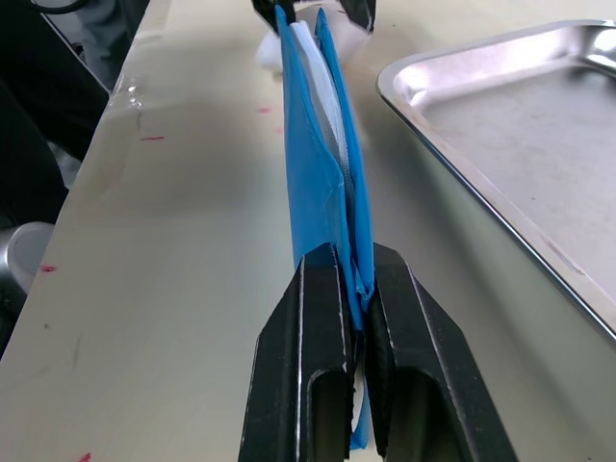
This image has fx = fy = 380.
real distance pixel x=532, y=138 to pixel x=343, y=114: 17 centimeters.
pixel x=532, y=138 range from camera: 22 centimeters.
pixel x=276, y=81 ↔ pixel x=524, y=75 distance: 18 centimeters.
